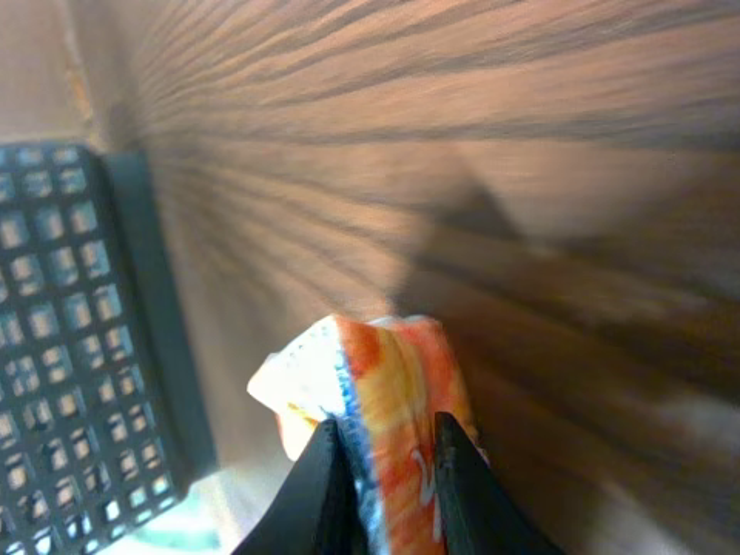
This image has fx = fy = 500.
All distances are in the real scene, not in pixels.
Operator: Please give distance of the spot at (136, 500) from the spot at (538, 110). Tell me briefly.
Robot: Close to 48.3 cm.
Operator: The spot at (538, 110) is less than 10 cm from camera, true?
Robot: yep
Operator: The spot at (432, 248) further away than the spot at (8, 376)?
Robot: nope
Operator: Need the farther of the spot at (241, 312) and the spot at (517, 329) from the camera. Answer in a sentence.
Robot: The spot at (241, 312) is the more distant one.
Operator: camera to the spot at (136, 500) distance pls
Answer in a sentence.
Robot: Its depth is about 43.9 cm.
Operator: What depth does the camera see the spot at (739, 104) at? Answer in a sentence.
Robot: Its depth is about 5.3 cm.
